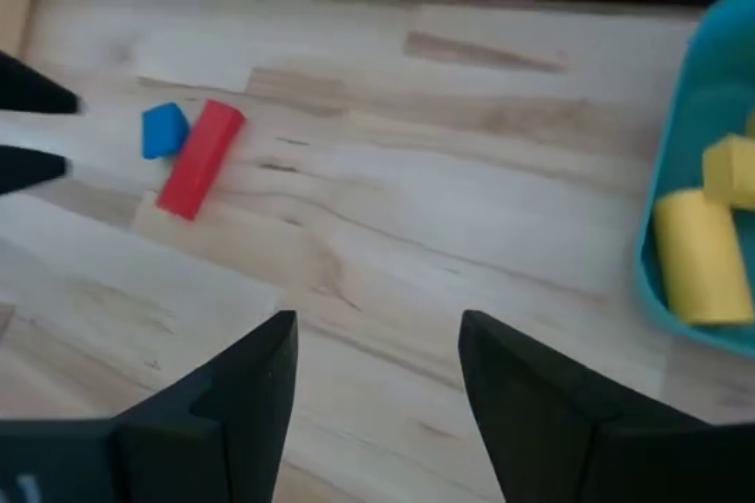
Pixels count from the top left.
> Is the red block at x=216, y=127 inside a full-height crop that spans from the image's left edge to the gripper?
yes
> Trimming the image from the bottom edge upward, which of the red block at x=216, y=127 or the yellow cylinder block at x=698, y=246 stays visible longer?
the red block
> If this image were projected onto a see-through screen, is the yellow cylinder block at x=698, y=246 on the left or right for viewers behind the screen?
left
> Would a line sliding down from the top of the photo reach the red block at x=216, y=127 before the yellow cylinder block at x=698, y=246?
yes
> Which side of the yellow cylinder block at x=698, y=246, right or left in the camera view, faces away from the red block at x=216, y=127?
right
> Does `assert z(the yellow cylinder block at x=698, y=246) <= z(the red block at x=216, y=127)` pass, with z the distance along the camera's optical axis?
yes
